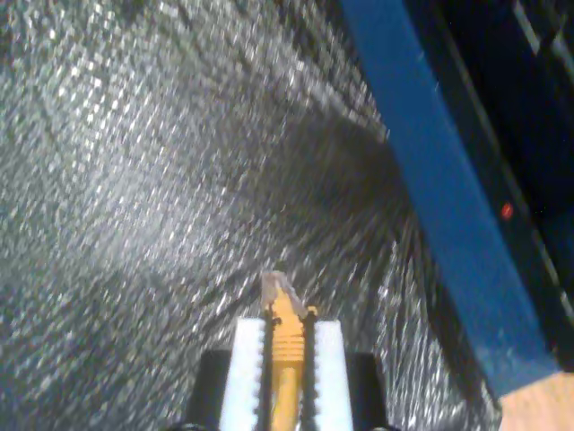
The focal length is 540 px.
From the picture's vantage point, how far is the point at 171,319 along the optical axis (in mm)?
372

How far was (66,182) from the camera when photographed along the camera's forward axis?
382mm

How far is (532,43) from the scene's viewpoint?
1.242ft

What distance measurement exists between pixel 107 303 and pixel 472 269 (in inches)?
11.57

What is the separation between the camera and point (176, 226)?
1.281 ft

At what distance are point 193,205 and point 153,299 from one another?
0.072m

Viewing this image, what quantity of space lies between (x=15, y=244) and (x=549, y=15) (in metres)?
0.379

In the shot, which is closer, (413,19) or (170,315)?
(170,315)

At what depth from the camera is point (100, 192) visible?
385 mm

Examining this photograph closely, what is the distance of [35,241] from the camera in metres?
0.368

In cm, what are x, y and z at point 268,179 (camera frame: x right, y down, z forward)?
(-1.9, -2.6, 41.4)

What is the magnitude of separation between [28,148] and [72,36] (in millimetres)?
92

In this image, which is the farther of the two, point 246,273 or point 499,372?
point 499,372

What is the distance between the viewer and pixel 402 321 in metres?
0.398

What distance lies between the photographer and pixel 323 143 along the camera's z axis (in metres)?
0.432

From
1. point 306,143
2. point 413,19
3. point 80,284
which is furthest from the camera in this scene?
point 413,19

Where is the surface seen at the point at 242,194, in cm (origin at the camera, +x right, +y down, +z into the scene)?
(-3.8, -1.4, 40.7)

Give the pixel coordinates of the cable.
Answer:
(285, 347)
